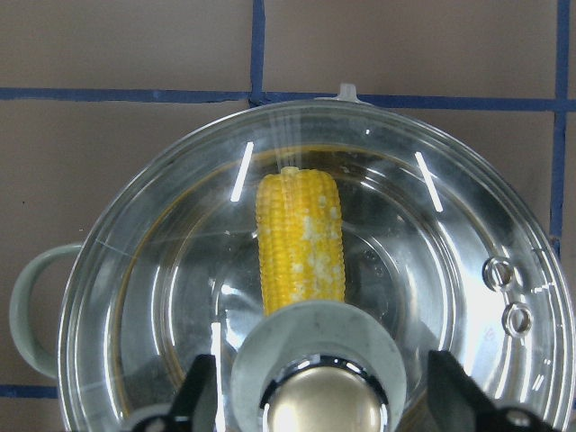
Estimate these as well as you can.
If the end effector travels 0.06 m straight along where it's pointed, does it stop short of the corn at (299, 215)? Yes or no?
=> yes
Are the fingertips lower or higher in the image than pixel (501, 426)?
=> higher
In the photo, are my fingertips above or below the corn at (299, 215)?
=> below
